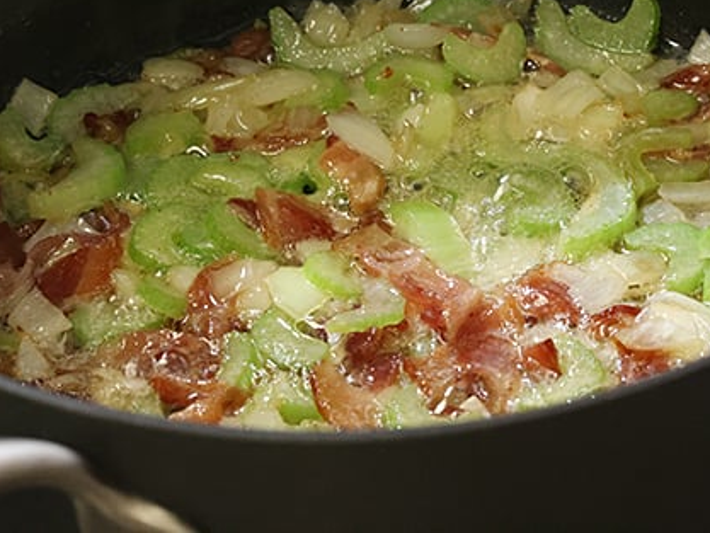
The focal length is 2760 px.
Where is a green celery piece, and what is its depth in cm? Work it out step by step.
Pixel: (319, 53)
Endpoints: (273, 36), (378, 58)
Size in pixels = sqrt((378 - 273)^2 + (58 - 36)^2) = 107 px
Physical size: about 2.5 cm
Depth = focal length * physical size / size in pixels = 2760 * 2.5 / 107 = 64.5 cm
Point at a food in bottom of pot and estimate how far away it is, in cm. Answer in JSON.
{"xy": [387, 213], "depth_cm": 58.9}
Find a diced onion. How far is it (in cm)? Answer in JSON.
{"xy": [678, 327], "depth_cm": 54.9}
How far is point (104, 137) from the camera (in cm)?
61.6
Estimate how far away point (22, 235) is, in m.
0.593
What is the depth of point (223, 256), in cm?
58.1
